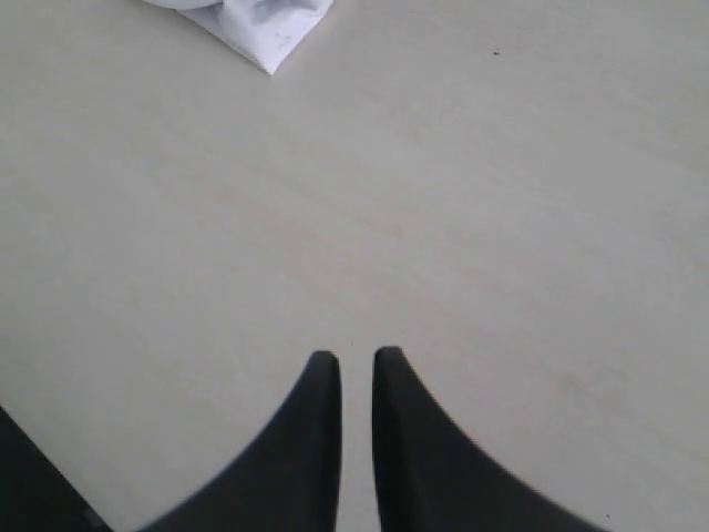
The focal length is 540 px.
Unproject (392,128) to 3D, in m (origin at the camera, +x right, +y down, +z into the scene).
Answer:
(0.026, -0.076, 0.359)

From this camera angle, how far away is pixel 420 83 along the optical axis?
362 mm

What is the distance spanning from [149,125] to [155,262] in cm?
11.0

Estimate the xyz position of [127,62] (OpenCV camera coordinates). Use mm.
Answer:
(-180, -146, 442)

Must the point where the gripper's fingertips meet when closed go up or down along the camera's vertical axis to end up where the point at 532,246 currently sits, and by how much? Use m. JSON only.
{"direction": "up", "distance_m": 0.032}

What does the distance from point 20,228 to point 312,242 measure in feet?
0.795

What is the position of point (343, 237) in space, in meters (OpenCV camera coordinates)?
(-0.006, -0.004, 0.348)

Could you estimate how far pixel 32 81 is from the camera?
0.467 m

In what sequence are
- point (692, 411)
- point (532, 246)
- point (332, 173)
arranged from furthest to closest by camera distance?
1. point (332, 173)
2. point (532, 246)
3. point (692, 411)

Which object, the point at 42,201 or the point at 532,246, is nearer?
the point at 532,246

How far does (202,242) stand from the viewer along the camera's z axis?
376mm

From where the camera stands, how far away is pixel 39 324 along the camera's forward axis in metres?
0.397

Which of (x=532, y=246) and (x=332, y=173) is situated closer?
(x=532, y=246)

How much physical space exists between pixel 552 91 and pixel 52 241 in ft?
1.204

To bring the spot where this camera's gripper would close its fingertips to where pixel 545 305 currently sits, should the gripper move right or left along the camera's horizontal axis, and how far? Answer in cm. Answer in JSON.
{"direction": "right", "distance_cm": 10.5}

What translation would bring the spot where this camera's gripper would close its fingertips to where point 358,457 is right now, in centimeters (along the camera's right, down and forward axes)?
(0.1, 8.7, 18.9)

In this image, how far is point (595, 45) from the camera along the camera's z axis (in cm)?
33.5

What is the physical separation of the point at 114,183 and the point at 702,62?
39.5 centimetres

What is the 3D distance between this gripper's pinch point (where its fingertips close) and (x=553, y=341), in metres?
0.208

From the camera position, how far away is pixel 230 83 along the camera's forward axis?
0.407 meters

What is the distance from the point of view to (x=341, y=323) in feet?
1.093

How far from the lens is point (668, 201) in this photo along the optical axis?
300 mm

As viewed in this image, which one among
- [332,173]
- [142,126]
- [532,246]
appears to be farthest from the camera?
[142,126]

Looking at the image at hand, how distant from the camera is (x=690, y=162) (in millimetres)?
302

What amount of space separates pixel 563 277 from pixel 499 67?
0.462ft

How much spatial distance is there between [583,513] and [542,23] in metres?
0.283

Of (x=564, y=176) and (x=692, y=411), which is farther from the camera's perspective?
(x=564, y=176)
